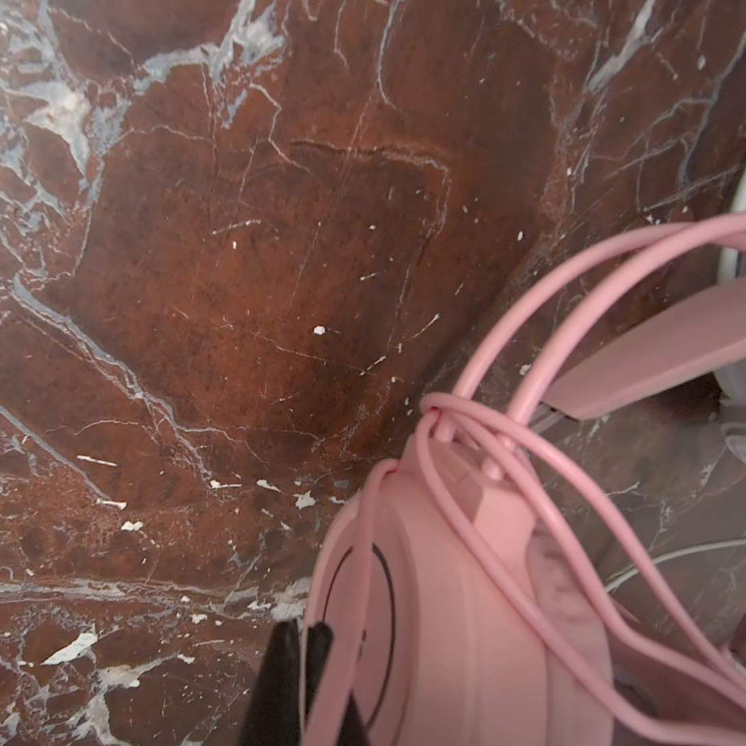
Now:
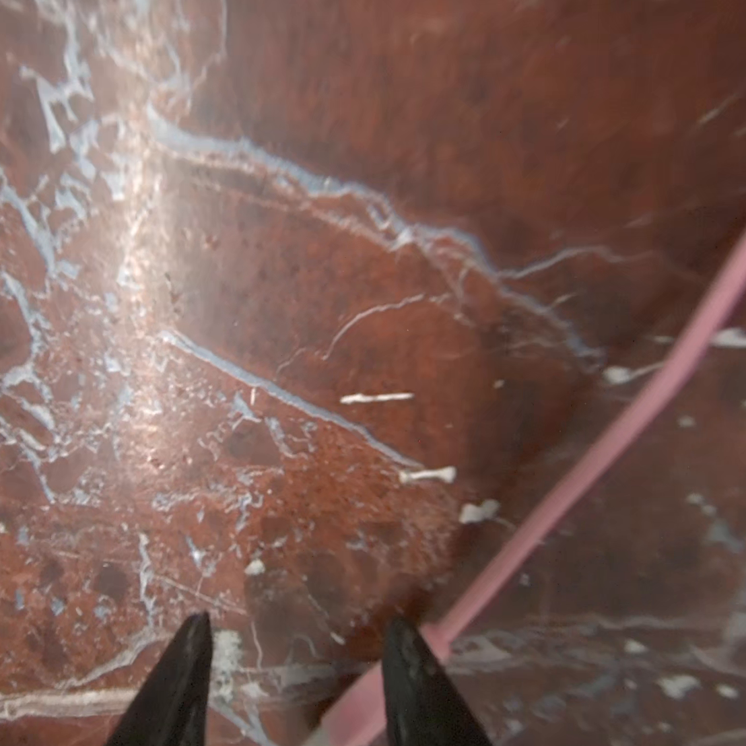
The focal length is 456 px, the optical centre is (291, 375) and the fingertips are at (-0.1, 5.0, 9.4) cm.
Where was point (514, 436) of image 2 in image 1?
[160, 497]
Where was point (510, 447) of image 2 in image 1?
[157, 501]
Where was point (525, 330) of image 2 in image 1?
[181, 454]
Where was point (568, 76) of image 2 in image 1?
[234, 360]
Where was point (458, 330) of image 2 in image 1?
[150, 443]
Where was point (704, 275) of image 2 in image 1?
[261, 457]
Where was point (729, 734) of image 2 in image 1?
[213, 641]
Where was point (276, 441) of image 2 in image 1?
[30, 465]
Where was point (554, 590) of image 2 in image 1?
[156, 568]
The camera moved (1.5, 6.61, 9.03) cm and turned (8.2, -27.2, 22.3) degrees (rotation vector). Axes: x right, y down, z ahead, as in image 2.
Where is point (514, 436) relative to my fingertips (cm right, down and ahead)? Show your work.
Match in image 1: (160, 497)
Lens distortion: small, but non-square pixels can throw off triangulation
Estimated depth ≈ 10.3 cm
Right of the camera = (x - centre x) * depth / focal length = (514 - 291) * 10.3 / 456 = 5.0 cm
Down from the camera = (y - centre y) * depth / focal length = (436 - 375) * 10.3 / 456 = 1.4 cm
From the fingertips = (right, down, depth) - fingertips = (5.0, 1.4, 10.3) - (-0.1, 5.0, 9.4) = (5.1, -3.6, 0.9) cm
Between the fingers? no
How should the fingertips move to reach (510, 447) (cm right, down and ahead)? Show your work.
Match in image 1: (157, 501)
Lens distortion: small, but non-square pixels can throw off triangulation
Estimated depth ≈ 10.3 cm
Right of the camera = (x - centre x) * depth / focal length = (510 - 291) * 10.3 / 456 = 4.9 cm
Down from the camera = (y - centre y) * depth / focal length = (447 - 375) * 10.3 / 456 = 1.6 cm
From the fingertips = (right, down, depth) - fingertips = (4.9, 1.6, 10.3) - (-0.1, 5.0, 9.4) = (5.0, -3.4, 0.9) cm
Between the fingers? no
